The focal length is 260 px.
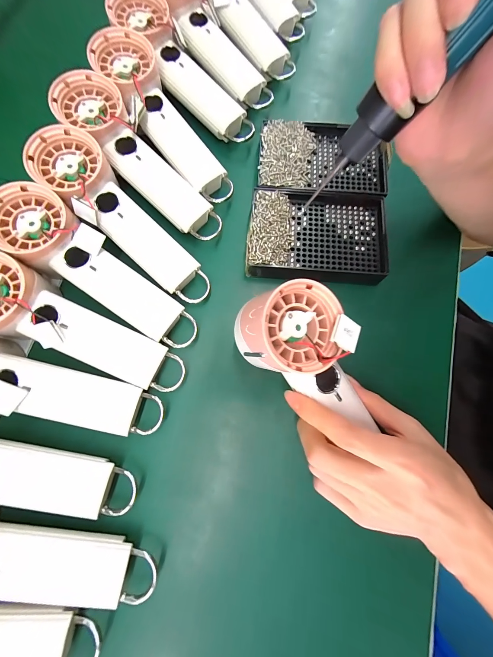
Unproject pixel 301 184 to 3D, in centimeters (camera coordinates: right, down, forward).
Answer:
(5.8, -15.2, 27.5)

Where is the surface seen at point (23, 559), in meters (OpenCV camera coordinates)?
(-0.156, 0.161, 0.181)

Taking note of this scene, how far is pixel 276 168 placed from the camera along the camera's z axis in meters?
0.265

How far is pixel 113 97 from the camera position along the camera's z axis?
24.8 centimetres

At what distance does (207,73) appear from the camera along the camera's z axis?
29.4cm

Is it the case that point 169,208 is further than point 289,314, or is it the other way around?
point 169,208

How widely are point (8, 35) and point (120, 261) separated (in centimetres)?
157.7

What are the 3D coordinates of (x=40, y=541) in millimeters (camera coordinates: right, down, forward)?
(-149, 154, 188)

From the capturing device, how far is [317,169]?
282 millimetres

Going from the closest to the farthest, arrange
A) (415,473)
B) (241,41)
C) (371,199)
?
(415,473), (371,199), (241,41)

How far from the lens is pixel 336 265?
25.8 cm

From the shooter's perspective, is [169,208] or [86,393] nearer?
[86,393]

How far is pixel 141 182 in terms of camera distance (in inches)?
10.07

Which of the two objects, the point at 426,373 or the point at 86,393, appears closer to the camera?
the point at 86,393

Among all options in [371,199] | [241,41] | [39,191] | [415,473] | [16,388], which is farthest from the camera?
[241,41]

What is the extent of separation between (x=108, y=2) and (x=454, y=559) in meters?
0.579

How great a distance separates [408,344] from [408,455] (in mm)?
157

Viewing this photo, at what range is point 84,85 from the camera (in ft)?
0.809

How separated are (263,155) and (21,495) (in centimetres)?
36.5

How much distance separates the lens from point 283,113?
12.68 inches

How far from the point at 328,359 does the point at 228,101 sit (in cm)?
30.2

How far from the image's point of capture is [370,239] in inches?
10.40

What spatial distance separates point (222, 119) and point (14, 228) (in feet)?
0.751
